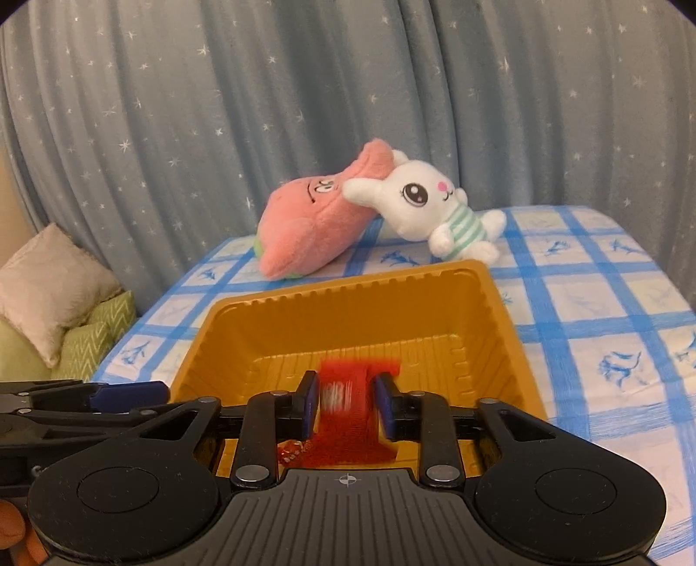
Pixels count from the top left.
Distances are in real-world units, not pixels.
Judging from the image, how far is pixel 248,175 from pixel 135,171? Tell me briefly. 34.9 centimeters or so.
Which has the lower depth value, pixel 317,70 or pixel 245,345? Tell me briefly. Pixel 245,345 is closer to the camera.
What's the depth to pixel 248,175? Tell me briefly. The camera is 65.0 centimeters from pixel 248,175.
